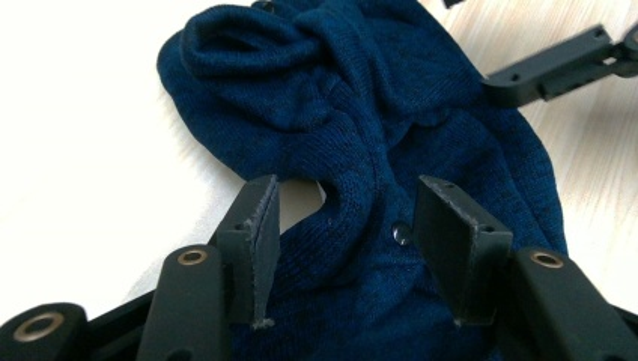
So how far is the surface at (146, 211) from the surface at (537, 33)? Give it in centimetres.
Answer: 29.9 cm.
Estimate depth: the surface at (370, 51). Give it in centimetres.
Answer: 15.7 cm.
Estimate the distance between the camera and the surface at (367, 233). Give it in centimetres.
Answer: 13.8 cm.
